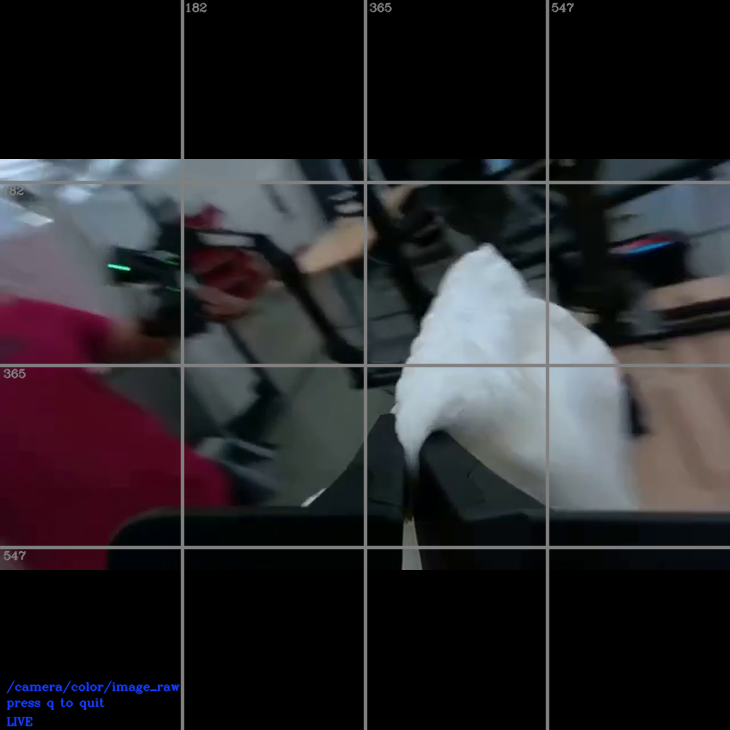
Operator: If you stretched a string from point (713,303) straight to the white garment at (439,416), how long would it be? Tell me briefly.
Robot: Approximately 0.91 m.
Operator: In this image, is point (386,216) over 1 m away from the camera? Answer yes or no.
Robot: No.
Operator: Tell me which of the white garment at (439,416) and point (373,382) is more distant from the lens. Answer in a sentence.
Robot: I think point (373,382).
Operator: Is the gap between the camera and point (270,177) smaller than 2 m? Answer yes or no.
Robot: No.
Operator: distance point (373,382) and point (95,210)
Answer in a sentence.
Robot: It's about 2.49 m.
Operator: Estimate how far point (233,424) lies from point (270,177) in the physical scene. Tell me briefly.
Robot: ~2.24 m
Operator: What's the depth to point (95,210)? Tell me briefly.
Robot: Approximately 2.40 m.
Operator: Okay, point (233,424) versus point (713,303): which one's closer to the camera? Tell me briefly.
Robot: Point (713,303), I think.
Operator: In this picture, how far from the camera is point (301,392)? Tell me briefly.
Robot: Roughly 2.93 m from the viewpoint.
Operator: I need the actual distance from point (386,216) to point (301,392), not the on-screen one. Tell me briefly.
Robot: About 2.28 m apart.
